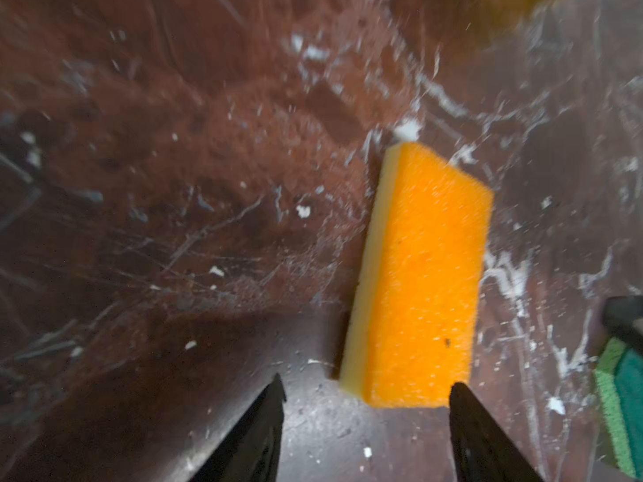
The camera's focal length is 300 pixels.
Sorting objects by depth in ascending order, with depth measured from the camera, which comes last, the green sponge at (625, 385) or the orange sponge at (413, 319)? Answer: the green sponge
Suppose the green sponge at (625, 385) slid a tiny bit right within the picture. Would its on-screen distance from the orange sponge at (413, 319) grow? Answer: yes
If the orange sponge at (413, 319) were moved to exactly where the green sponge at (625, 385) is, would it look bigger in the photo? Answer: no
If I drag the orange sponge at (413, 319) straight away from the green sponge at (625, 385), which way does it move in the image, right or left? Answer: left
